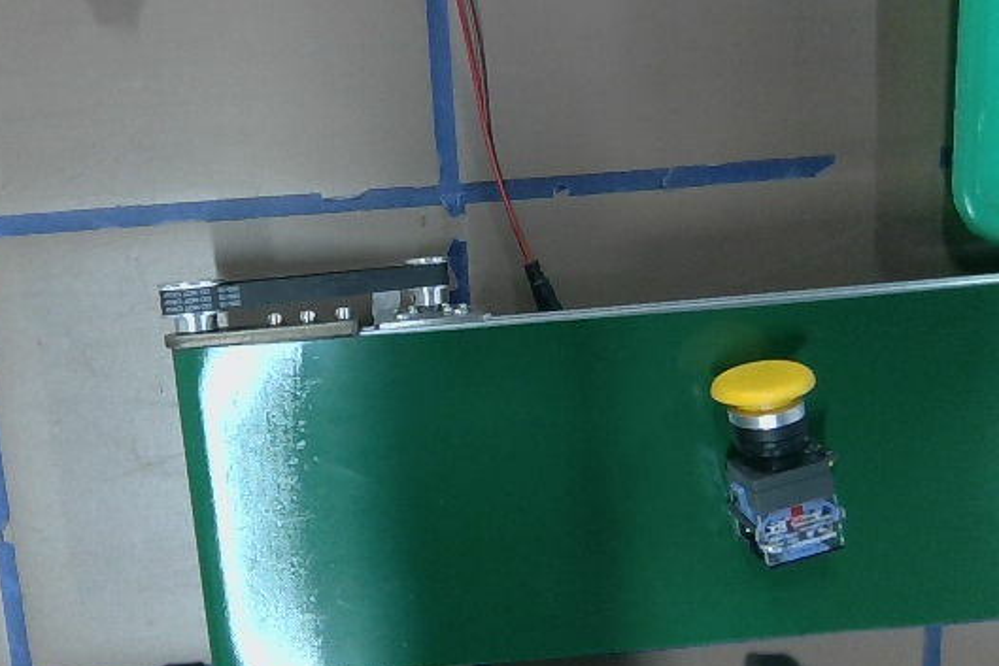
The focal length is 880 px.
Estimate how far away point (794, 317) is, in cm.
36.0
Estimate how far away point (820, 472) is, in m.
0.345
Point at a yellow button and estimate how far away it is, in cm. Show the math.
Pixel: (761, 387)
Endpoints: (713, 396), (815, 376)
Size in the image = √((815 - 713)² + (396 - 376)²) = 104 px
Physical size ≈ 4.0 cm
Distance = focal length · physical size / size in the image = 880 · 4.0 / 104 = 33.8 cm
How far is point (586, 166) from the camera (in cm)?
41.9
